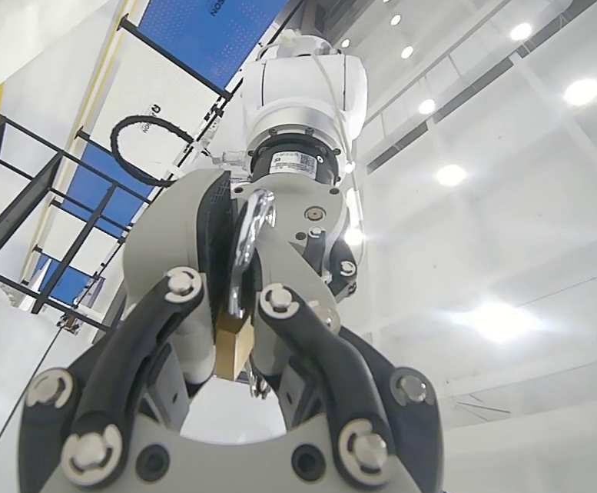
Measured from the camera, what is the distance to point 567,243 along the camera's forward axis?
741.2 cm

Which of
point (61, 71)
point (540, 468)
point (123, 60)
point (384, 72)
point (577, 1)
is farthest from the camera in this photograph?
point (384, 72)

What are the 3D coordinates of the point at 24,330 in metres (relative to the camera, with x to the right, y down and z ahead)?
(-0.317, 0.101, 0.390)

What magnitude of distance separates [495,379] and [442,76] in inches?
288.74

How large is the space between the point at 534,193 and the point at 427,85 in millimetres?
4071

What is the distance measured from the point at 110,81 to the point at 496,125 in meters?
8.442

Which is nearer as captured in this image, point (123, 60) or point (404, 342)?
point (123, 60)

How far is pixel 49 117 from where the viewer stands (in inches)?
103.81

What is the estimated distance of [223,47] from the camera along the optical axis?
296.6 cm

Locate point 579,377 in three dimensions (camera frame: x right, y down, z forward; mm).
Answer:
(4915, 2282, 7165)

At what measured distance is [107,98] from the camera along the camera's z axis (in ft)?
12.029

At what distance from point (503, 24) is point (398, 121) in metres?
3.261

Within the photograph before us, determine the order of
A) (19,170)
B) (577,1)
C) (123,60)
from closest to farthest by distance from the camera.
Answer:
(19,170) → (123,60) → (577,1)

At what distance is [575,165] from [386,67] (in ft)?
18.654

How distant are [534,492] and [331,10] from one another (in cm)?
1325.4

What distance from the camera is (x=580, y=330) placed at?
23.429 feet

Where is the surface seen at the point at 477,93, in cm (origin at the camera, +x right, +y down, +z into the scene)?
(433.8, -370.6, 918.4)

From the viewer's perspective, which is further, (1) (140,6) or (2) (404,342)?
(2) (404,342)

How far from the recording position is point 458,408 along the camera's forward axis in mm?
8568

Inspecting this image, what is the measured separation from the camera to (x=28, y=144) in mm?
2414

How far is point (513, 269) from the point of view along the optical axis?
26.394ft

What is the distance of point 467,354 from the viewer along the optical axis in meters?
8.507

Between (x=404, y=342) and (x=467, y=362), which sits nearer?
(x=467, y=362)
